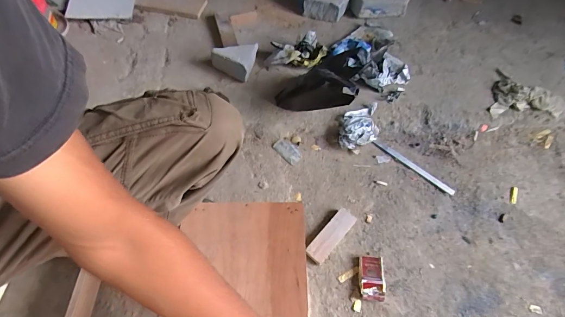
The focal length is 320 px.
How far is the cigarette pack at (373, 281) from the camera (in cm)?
75.0
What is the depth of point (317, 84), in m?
0.863
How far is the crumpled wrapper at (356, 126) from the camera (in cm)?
96.3
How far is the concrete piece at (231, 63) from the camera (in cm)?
101.9
